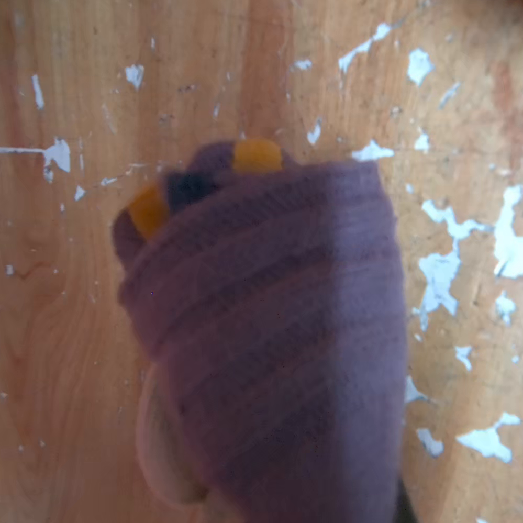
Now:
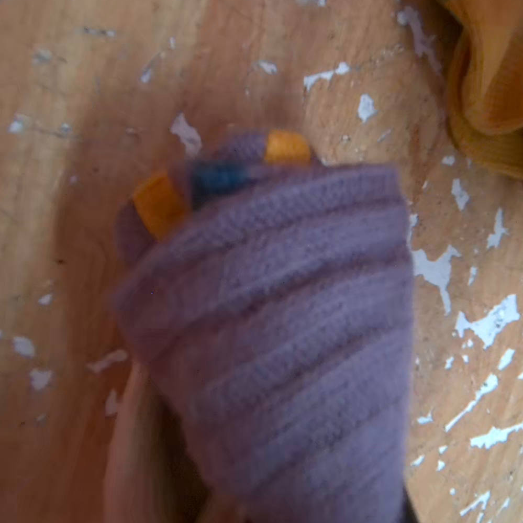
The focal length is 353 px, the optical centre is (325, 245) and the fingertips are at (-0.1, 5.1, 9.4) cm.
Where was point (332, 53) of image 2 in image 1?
[366, 20]
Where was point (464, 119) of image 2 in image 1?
out of view
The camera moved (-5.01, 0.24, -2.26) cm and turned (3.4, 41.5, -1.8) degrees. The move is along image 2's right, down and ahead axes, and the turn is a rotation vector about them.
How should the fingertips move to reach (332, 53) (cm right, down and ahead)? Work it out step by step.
Match in image 1: (366, 20)
Lens distortion: small
With the camera's turn undone = (366, 20) rotated by (-3.4, -41.5, 1.8) degrees = (92, 6)
Disparity in x = 92 - 332 = -240 px
Pixels from centre = 92 - 325 = -233 px
Depth = (focal length * move right - pixels from centre * move ahead) / disparity = (353 * (-5.01) - (-233) * (-2.26)) / (-240) = (-1768.53 - 526.58) / (-240) = -2295.11 / (-240) = 9.6 cm
Right of the camera ~ 0.2 cm
Down from the camera ~ -4.9 cm
From the fingertips = (right, down, depth) - fingertips = (0.2, -4.9, 9.6) - (-0.1, 5.1, 9.4) = (0.3, -10.0, 0.2) cm
If I closed now, would that point be between the fingertips? no
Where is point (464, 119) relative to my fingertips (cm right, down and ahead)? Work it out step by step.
Match in image 1: out of view, so can't triangulate
Depth ~ 10.6 cm
Right of the camera ~ 4.2 cm
Down from the camera ~ -3.5 cm
From the fingertips = (right, down, depth) - fingertips = (4.2, -3.5, 10.6) - (-0.1, 5.1, 9.4) = (4.3, -8.6, 1.2) cm
If I closed now, would that point be between the fingertips? no
